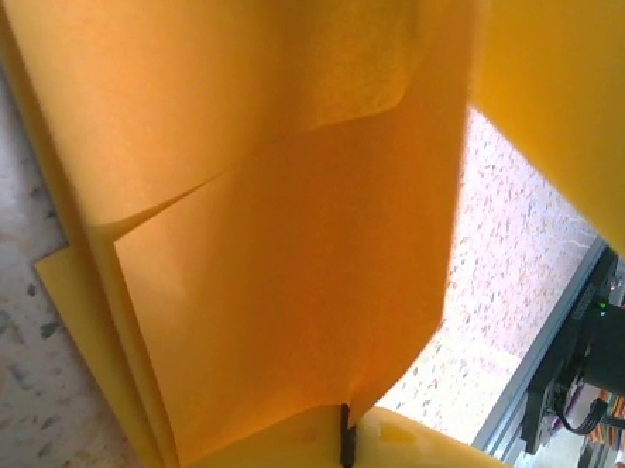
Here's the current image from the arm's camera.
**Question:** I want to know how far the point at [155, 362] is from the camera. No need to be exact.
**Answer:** 8 cm

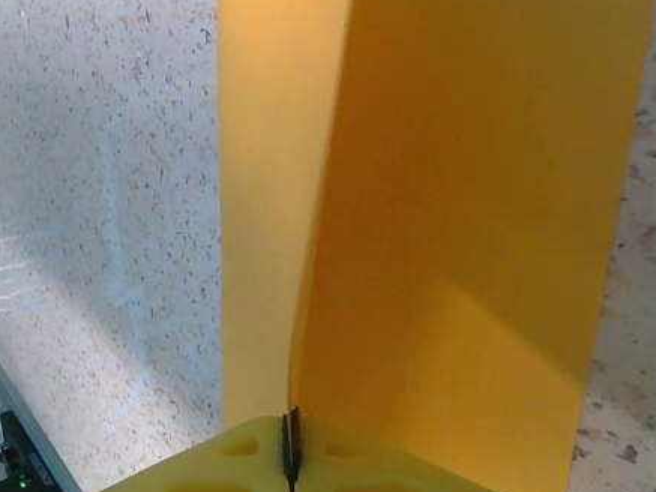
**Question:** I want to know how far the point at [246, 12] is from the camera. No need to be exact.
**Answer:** 14 cm

